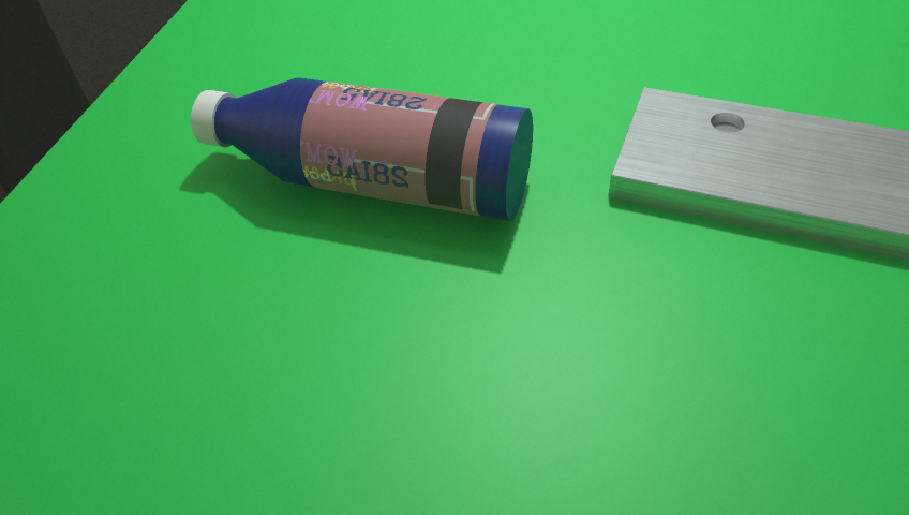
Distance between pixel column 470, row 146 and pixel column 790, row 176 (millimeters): 163
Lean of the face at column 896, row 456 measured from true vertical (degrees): 90
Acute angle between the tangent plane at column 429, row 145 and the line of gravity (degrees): 47
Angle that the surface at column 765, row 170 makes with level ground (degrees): 0
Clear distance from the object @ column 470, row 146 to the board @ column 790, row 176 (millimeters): 43
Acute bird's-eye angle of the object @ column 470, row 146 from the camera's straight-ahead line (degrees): 69
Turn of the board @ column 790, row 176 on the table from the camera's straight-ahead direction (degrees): 65
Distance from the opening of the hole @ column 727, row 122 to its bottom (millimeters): 7
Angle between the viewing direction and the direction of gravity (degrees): 43
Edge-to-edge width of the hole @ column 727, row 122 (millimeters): 18
